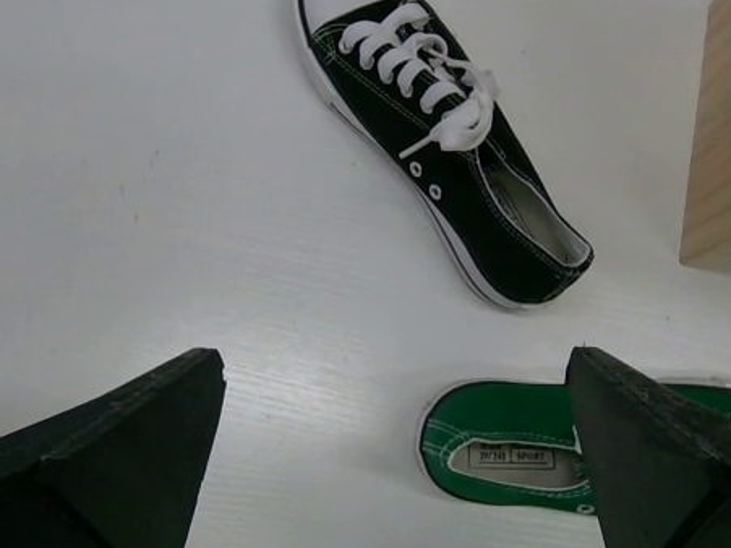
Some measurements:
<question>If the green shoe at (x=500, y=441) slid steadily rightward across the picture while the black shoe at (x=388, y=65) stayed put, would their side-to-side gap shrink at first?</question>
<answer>No.</answer>
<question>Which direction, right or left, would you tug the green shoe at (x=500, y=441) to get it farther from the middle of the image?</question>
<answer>Right.</answer>
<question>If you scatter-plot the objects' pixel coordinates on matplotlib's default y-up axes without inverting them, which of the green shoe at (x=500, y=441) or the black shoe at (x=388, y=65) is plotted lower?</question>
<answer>The black shoe.</answer>
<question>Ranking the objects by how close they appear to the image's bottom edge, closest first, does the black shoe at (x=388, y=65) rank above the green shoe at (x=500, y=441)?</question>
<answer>No.</answer>
